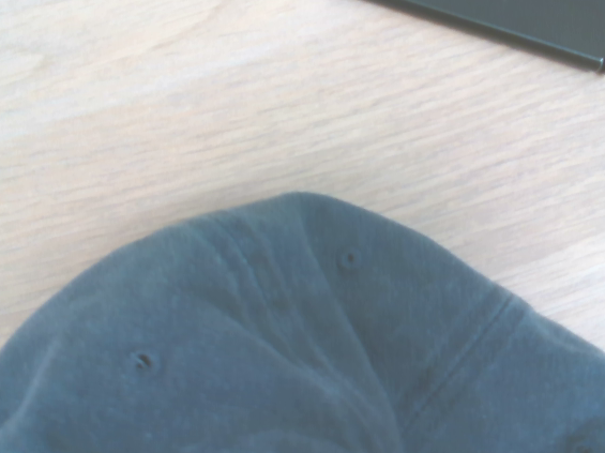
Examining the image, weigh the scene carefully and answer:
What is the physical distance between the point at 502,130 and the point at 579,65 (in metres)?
0.035

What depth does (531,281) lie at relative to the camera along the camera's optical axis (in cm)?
21.9

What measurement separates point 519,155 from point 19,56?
0.578 feet

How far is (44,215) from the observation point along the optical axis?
22.1 centimetres

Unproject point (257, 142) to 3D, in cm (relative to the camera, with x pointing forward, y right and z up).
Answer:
(22.5, -1.6, 2.9)

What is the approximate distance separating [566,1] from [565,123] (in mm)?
41

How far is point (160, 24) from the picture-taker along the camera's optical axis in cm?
23.0

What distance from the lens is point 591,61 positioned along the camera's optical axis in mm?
222

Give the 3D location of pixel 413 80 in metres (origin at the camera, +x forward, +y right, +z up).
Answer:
(0.228, 0.039, 0.051)

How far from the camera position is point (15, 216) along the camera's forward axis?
8.68 inches

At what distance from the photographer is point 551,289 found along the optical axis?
21.9cm

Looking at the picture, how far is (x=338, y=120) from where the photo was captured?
0.226 m

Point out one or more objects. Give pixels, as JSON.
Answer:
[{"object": "cap", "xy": [327, 364]}]

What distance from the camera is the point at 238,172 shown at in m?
0.223
